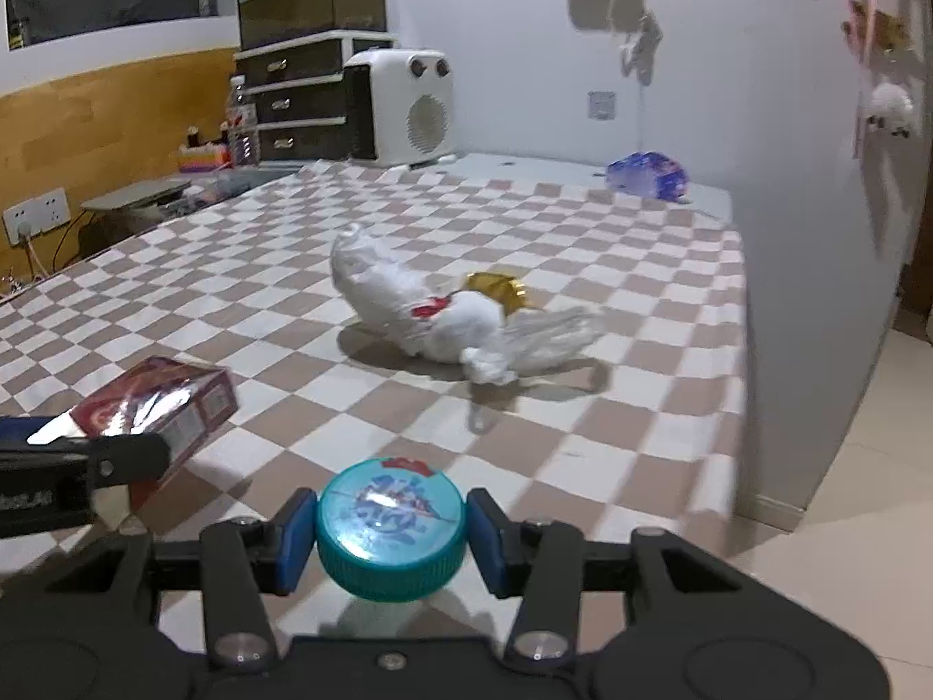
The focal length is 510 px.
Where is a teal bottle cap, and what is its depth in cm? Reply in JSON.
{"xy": [390, 539], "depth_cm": 11.8}
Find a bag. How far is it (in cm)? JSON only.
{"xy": [426, 317], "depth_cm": 30.4}
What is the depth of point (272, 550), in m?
0.10
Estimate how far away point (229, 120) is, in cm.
101.8
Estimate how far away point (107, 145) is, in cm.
103.0
